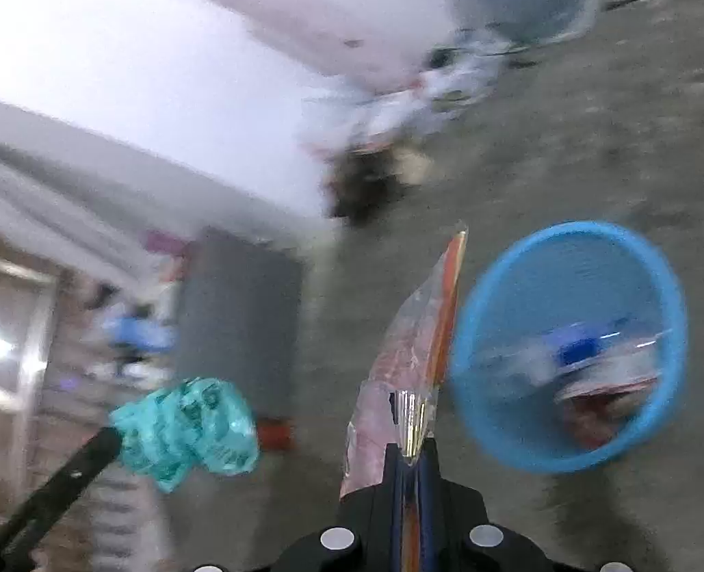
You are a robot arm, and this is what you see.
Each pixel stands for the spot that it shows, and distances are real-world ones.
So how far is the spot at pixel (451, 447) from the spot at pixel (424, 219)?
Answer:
530 millimeters
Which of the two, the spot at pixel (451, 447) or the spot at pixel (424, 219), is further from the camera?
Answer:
The spot at pixel (424, 219)
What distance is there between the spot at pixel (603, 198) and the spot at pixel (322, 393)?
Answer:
797 millimeters
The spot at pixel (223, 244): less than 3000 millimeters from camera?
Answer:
Yes
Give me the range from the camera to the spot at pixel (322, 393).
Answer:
1059 millimeters
